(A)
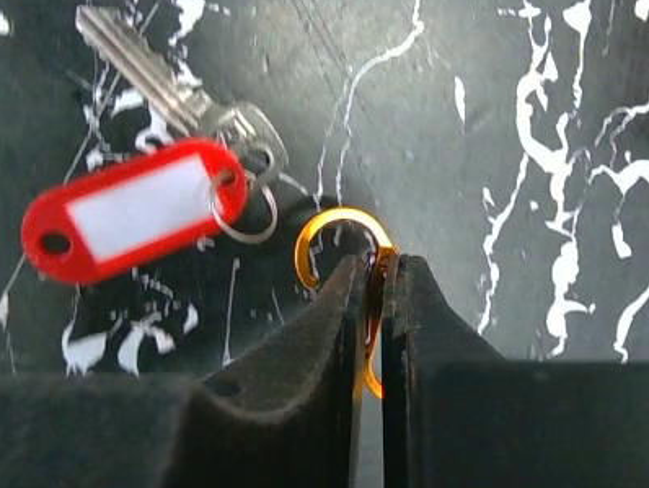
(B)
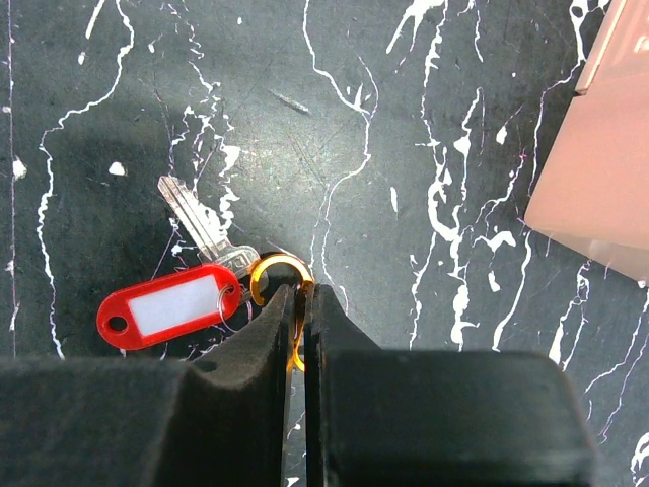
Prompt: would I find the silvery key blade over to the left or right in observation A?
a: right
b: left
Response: b

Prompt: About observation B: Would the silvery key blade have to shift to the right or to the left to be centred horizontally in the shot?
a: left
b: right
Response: b

